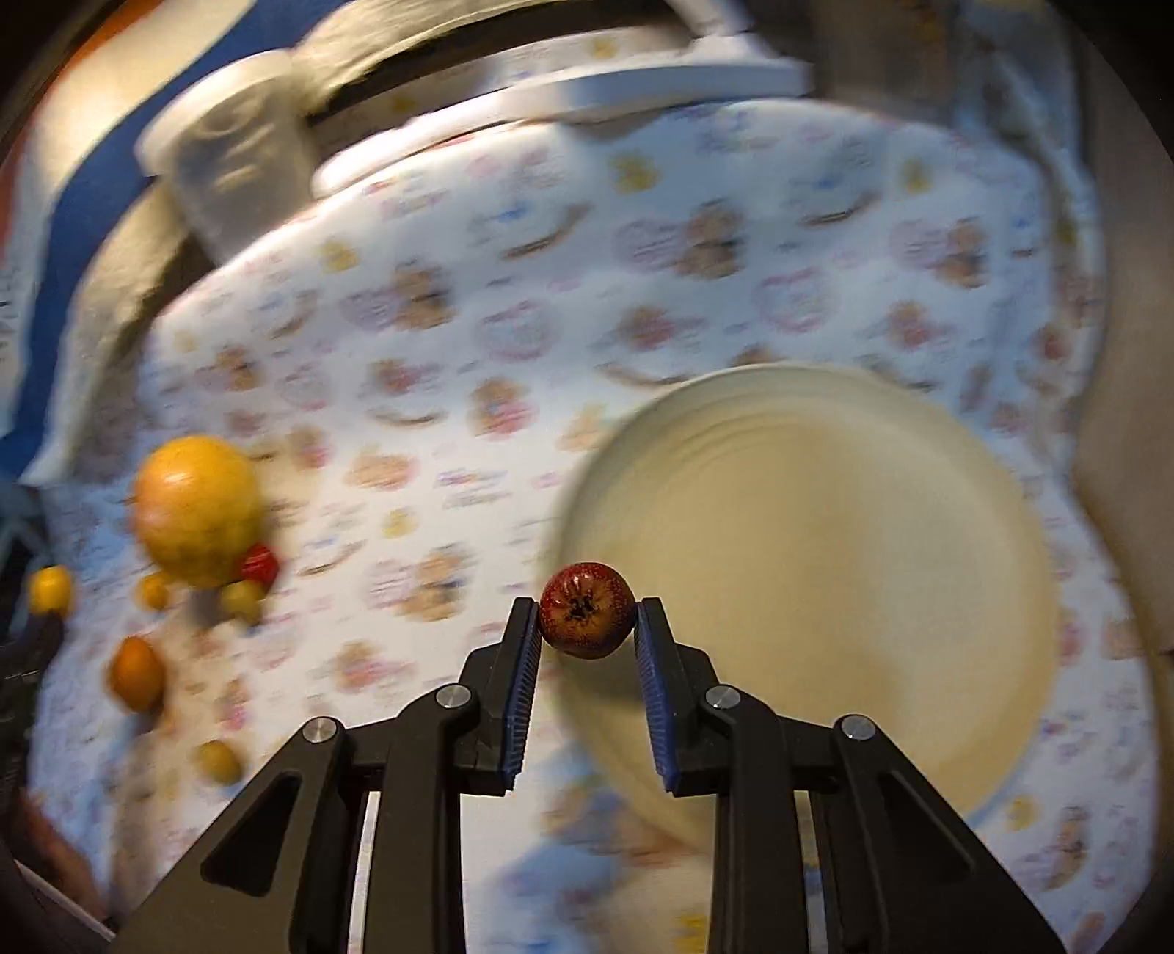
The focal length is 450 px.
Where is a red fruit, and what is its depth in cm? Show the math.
Pixel: (588, 604)
Endpoints: (538, 610), (635, 610)
Size in the image = 635 - 538 = 97 px
Physical size ≈ 2.5 cm
Distance from the camera = focal length × physical size / size in the image = 450 × 2.5 / 97 = 11.6 cm
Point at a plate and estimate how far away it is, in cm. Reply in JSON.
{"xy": [821, 531], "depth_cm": 15.7}
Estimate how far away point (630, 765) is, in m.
0.120
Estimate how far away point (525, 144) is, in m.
0.134
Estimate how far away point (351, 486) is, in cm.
23.8
